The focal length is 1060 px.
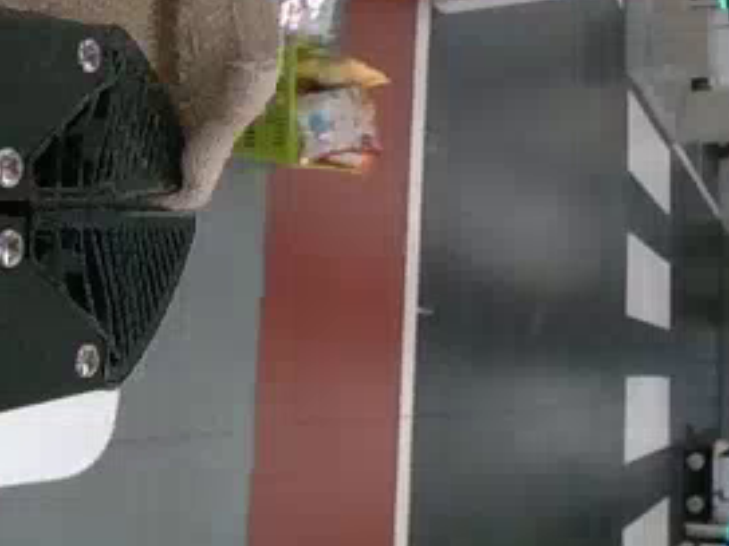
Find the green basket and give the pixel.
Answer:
[266, 127]

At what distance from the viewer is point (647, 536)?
23.708ft

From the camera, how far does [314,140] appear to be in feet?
7.078

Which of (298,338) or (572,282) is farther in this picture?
(572,282)

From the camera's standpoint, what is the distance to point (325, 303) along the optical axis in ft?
8.896

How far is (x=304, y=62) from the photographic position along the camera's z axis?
2178 millimetres

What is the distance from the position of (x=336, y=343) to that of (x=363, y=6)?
0.924 meters

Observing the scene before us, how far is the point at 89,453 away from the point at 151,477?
4.878 ft

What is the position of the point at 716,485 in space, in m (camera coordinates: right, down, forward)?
(3.046, 1.865, 8.921)

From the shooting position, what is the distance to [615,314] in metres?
6.240

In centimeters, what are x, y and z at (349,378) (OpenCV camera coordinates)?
(-3.0, 27.7, 285.1)

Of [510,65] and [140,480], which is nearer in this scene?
[140,480]

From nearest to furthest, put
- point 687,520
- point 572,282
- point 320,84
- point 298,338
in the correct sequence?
point 320,84, point 298,338, point 572,282, point 687,520

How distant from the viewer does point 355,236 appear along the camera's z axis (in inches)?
113.31

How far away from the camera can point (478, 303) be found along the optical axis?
3839 millimetres

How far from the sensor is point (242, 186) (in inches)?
92.51

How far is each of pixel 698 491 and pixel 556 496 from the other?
494.3cm

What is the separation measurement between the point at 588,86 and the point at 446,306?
247.9 cm
